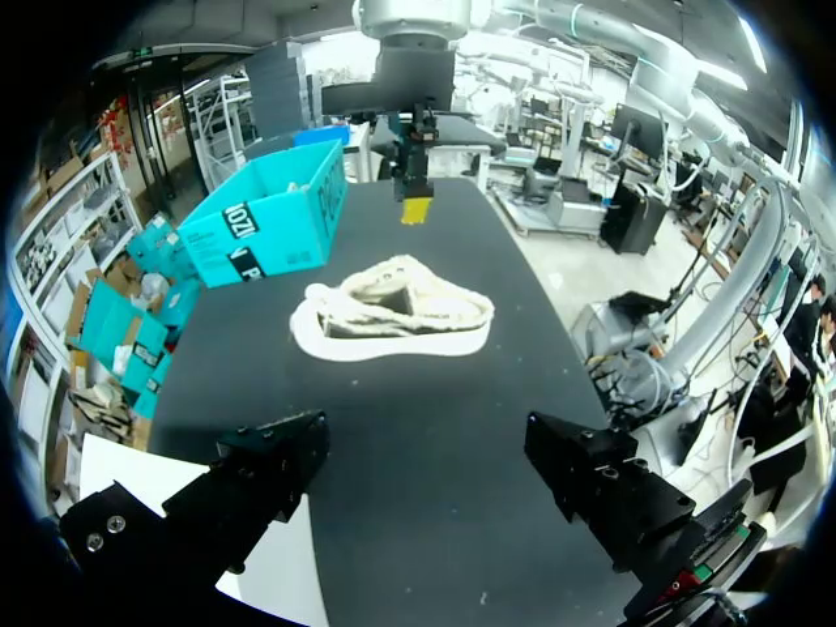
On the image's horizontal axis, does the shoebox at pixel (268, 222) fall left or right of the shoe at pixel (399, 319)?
Left
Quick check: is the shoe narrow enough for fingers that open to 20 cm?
Yes
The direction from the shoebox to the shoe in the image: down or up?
Down
